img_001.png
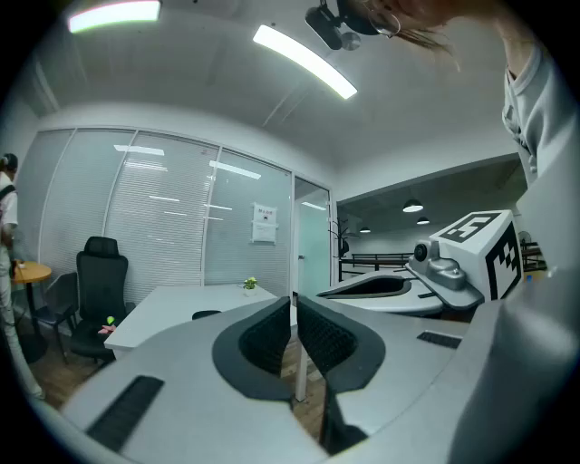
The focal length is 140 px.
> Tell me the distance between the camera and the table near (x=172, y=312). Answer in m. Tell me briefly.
About 0.56 meters from the camera.
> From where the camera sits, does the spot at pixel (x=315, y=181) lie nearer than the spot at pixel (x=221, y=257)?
nope
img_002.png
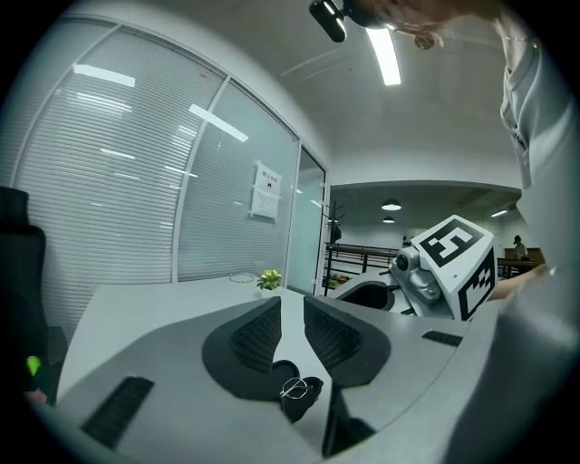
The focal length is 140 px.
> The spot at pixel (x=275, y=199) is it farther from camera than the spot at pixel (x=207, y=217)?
yep
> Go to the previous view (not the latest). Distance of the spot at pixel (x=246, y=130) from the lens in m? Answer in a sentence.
It's 1.60 meters away.
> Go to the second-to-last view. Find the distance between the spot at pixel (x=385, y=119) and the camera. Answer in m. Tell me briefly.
Roughly 1.76 meters from the viewpoint.
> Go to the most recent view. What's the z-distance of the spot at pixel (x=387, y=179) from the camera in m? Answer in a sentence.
I'd say 1.84 meters.
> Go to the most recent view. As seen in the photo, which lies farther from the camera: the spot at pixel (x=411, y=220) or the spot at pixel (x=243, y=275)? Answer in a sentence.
It's the spot at pixel (x=411, y=220).
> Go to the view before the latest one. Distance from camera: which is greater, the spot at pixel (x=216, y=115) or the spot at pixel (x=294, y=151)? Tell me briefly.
The spot at pixel (x=294, y=151), by depth.
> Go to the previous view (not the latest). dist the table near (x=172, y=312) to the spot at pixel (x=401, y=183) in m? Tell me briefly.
Around 2.84 meters, point to point.
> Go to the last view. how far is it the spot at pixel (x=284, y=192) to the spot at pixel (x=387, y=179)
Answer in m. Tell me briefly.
1.73 meters
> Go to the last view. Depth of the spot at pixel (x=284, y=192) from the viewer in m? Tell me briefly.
About 1.37 meters.
